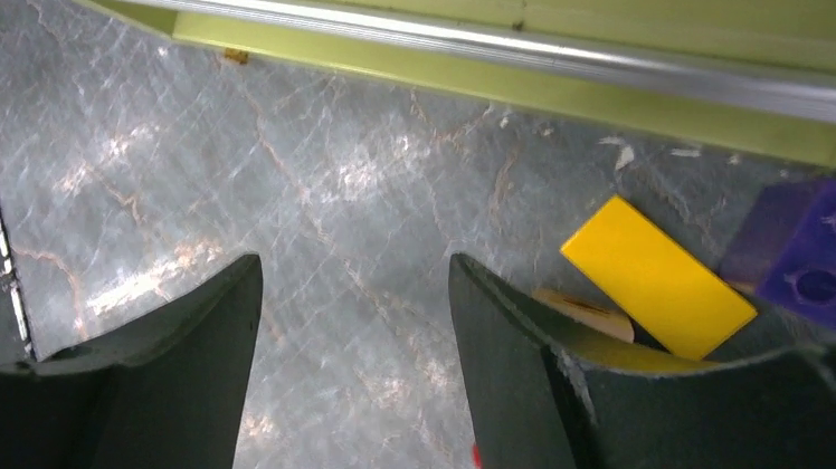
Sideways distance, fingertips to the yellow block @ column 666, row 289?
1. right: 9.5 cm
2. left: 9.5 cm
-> 1.
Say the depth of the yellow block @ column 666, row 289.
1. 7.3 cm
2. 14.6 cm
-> 2.
